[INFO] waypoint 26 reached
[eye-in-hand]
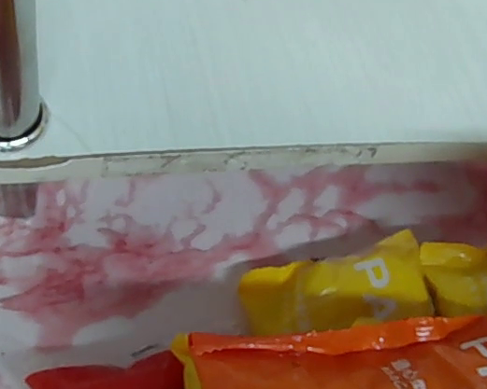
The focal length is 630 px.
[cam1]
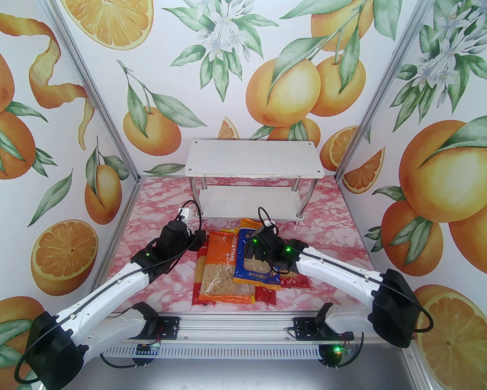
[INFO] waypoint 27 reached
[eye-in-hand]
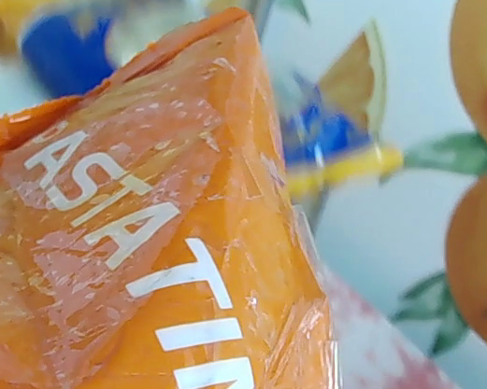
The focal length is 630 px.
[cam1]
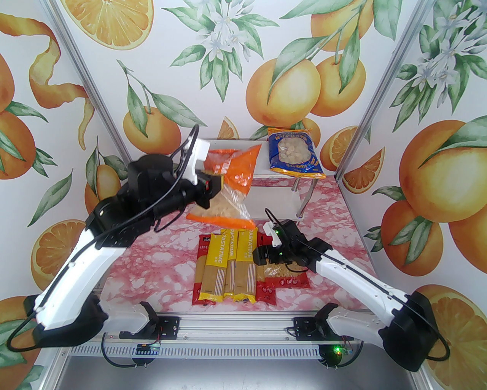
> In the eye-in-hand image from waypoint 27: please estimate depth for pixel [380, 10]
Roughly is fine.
Pixel [380, 10] sits about 30in away.
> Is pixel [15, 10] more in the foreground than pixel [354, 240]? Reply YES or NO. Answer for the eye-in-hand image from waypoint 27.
YES
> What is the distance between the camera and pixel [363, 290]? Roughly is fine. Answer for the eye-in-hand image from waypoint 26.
The depth is 11in.
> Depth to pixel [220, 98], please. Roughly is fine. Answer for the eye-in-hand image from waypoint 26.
That's 10in.
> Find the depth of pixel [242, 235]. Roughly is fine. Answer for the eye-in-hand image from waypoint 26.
12in.
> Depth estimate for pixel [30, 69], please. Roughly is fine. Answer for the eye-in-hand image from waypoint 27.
I'd estimate 16in.
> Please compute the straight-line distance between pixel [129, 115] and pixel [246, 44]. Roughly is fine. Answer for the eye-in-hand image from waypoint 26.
They're about 3in apart.
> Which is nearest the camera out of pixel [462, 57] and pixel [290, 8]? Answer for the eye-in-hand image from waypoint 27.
It's pixel [462, 57].
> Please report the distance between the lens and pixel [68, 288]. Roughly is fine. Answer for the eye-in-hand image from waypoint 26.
10in or so.
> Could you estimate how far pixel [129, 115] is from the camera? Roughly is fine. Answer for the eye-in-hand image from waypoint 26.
About 9in from the camera.
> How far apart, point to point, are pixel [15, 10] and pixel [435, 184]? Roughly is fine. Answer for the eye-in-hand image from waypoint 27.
That's roughly 21in.
